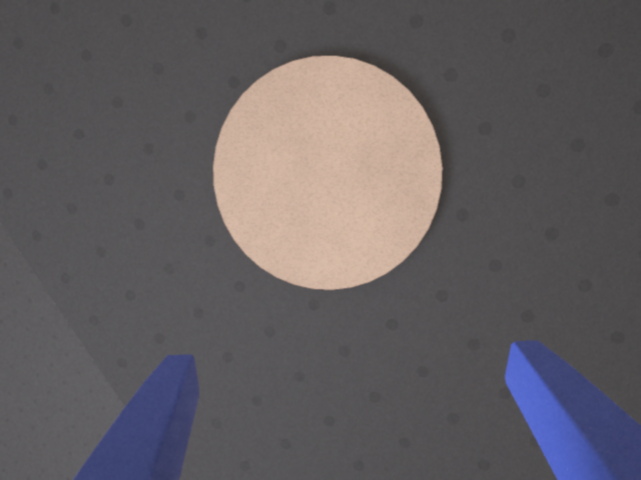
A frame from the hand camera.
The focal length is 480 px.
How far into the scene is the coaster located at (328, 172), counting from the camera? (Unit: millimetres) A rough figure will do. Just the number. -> 210
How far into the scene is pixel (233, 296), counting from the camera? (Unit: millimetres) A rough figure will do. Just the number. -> 232
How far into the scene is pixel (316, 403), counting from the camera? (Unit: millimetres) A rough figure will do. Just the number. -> 232
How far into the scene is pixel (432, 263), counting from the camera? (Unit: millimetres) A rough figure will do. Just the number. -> 212
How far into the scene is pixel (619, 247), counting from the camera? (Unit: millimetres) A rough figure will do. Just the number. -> 197
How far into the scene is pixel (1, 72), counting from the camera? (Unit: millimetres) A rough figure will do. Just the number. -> 236
